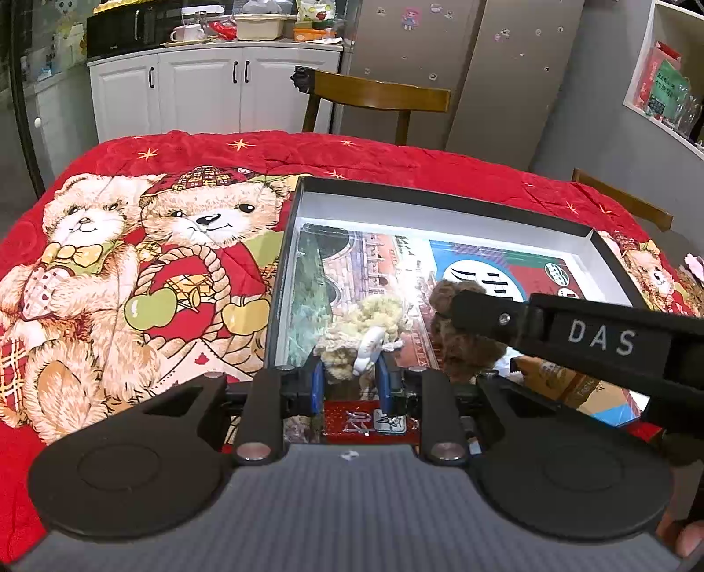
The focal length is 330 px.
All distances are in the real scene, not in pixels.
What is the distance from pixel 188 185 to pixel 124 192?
2.88 inches

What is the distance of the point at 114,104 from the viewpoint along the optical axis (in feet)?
4.11

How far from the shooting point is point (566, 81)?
3.550ft

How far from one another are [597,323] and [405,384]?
0.205 feet

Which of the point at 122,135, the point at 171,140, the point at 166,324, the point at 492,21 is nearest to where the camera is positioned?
the point at 166,324

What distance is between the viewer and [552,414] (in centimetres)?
6.7

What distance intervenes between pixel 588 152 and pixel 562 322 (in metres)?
1.46

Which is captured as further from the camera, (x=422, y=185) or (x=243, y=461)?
(x=422, y=185)

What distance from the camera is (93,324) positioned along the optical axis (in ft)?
0.56

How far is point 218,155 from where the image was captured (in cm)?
34.7

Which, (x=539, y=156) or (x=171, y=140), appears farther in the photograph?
(x=539, y=156)

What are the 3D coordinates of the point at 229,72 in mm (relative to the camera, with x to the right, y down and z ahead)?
(-594, -983, 1280)

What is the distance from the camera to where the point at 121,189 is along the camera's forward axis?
27.8cm

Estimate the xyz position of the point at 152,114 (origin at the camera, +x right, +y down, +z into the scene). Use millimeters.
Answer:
(-1055, -857, 1349)

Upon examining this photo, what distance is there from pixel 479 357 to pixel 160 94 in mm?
1818

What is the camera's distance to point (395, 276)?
0.785 feet

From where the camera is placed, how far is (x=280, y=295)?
0.597ft

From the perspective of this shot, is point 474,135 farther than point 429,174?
Yes

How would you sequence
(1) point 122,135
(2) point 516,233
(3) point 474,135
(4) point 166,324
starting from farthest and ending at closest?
(1) point 122,135
(3) point 474,135
(2) point 516,233
(4) point 166,324

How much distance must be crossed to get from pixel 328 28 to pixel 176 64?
78.0 cm

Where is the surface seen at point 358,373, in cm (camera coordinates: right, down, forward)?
(0.2, 4.1, 13.5)

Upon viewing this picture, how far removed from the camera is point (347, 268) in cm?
23.6

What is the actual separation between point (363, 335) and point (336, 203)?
15.6 cm
